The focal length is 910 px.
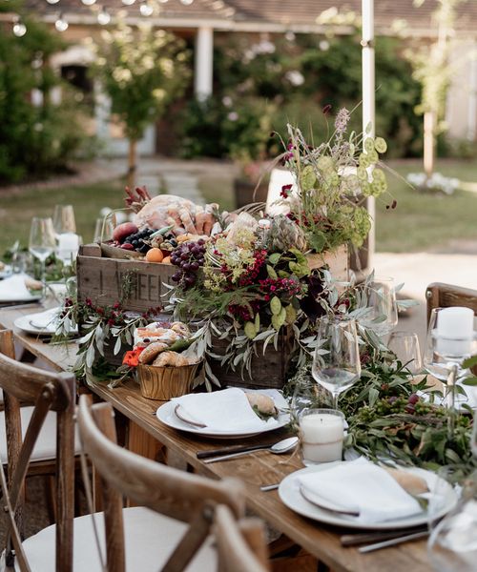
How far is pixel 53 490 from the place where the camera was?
372cm

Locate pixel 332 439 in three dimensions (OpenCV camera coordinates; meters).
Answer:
(0.23, 0.37, 2.20)

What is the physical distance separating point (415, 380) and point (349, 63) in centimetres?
1802

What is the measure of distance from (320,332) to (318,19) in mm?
17574

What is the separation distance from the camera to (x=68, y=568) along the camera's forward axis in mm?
2270

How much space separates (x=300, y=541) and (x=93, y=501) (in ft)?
4.99

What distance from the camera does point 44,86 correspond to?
49.8 feet

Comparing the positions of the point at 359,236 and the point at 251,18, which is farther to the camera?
the point at 251,18

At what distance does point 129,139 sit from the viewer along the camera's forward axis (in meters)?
13.8

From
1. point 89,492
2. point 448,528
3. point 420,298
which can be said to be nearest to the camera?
point 448,528

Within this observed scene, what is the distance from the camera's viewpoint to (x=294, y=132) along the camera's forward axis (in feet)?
9.47

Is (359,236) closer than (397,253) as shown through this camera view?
Yes

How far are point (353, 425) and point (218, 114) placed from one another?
1655 centimetres

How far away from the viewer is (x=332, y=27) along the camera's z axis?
2008cm

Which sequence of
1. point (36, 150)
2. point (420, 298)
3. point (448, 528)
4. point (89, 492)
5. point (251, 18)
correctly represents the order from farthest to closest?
1. point (251, 18)
2. point (36, 150)
3. point (420, 298)
4. point (89, 492)
5. point (448, 528)

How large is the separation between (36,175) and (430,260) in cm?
797

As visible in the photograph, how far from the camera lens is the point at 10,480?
9.14ft

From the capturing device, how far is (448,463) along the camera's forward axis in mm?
2148

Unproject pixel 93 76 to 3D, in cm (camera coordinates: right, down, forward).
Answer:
(-216, -311, 1357)

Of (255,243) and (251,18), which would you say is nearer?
(255,243)

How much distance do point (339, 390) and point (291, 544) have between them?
0.76 metres

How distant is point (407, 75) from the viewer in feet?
67.8

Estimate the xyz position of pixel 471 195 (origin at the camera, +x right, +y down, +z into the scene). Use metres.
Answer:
(4.01, -1.55, 15.70)
